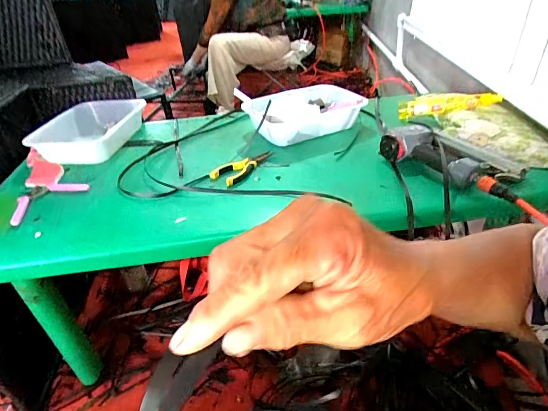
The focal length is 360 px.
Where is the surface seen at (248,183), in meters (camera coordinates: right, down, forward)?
(-0.054, -0.046, 0.745)

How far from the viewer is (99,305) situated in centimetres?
117.1

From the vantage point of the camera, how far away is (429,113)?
886 millimetres

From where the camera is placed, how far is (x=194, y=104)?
2199mm

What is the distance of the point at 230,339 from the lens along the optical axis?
0.144 meters

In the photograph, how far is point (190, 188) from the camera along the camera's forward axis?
0.720m

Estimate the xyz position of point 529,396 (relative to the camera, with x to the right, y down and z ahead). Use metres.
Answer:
(0.543, 0.407, 0.766)

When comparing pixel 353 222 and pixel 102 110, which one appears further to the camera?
pixel 102 110

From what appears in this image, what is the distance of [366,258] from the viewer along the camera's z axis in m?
0.148

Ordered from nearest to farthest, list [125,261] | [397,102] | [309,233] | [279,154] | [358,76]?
[309,233]
[125,261]
[279,154]
[397,102]
[358,76]

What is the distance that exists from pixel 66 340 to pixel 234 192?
0.512 metres

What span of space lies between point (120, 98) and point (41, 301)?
60.7 cm

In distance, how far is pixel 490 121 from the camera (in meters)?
0.804

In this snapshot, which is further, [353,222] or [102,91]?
[102,91]

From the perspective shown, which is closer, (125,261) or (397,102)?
(125,261)

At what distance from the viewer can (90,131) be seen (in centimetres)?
105.3

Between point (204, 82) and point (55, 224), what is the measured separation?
2.052 metres

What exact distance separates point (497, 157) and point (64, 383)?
1152mm

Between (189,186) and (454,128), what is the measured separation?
591 millimetres

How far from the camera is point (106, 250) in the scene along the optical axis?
609 mm

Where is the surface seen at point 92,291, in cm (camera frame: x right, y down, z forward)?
(-58.6, 27.7, 115.7)

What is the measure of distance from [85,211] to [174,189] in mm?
173

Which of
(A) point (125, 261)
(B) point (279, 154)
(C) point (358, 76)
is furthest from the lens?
(C) point (358, 76)
